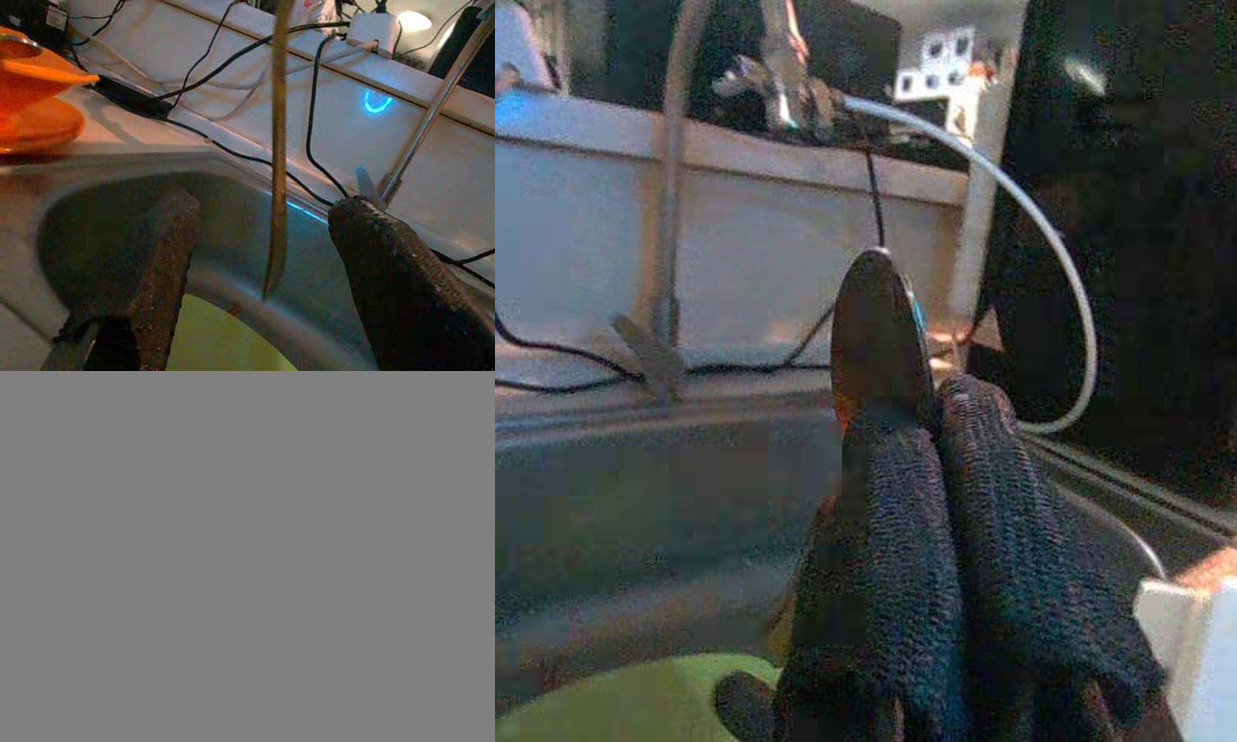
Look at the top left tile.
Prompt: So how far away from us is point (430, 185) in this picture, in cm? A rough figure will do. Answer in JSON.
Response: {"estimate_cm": 47}

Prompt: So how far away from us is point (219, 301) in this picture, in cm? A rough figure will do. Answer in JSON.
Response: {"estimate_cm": 43}

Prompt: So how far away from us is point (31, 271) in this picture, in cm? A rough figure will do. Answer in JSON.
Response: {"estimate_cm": 14}

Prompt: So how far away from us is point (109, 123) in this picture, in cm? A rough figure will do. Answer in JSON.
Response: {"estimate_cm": 41}

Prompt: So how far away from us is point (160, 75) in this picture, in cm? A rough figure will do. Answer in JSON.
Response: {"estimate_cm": 58}

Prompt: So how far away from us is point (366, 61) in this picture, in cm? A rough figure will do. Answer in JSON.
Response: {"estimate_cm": 46}

